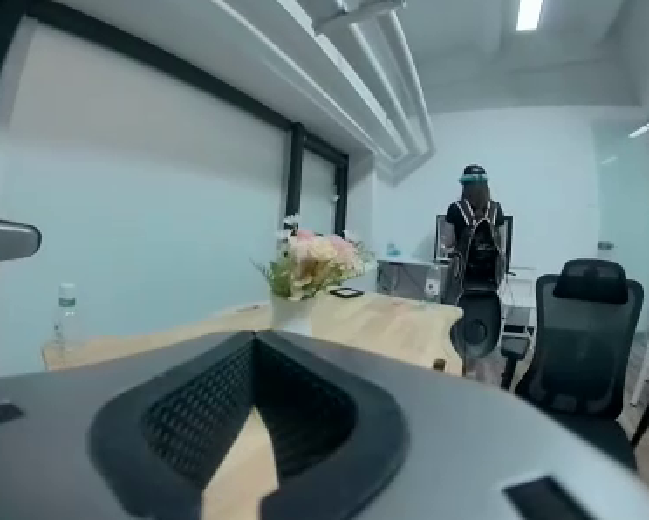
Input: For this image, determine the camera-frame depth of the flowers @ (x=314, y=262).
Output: 15.1 inches.
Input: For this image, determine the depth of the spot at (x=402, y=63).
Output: 49.1 inches.
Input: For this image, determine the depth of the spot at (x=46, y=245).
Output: 23.0 inches.
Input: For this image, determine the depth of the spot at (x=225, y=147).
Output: 49.0 inches.
